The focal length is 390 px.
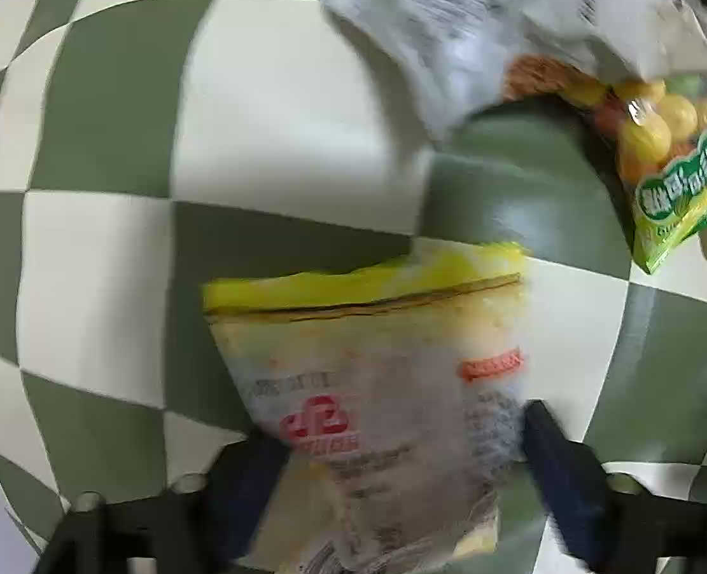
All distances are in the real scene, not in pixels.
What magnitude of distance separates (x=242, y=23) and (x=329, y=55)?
0.108ft

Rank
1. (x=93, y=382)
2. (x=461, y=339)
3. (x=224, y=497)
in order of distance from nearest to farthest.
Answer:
1. (x=224, y=497)
2. (x=461, y=339)
3. (x=93, y=382)

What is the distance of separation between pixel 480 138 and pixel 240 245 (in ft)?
0.236

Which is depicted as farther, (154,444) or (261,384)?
(154,444)

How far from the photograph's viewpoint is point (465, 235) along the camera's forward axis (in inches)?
4.01

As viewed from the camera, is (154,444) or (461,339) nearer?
(461,339)

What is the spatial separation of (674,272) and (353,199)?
0.105m

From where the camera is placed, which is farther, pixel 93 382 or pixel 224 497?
pixel 93 382

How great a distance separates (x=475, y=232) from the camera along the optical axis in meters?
0.101

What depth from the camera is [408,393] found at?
9.2cm

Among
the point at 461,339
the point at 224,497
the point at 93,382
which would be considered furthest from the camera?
the point at 93,382

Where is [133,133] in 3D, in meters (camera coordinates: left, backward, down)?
(0.072, -0.105, -0.049)

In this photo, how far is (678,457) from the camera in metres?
0.104

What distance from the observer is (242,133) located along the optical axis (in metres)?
0.102

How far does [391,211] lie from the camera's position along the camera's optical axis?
4.04 inches

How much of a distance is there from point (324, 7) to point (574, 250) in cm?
10.2

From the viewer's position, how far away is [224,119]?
0.102 m

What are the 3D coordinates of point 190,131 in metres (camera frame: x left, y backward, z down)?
(0.050, -0.104, -0.046)

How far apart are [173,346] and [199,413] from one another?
22 millimetres

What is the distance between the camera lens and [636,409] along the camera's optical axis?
0.104 meters

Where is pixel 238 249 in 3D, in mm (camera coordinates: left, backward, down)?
(32, -107, -11)

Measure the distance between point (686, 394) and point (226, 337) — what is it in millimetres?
154

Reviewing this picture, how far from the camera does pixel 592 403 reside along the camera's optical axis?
0.106 m
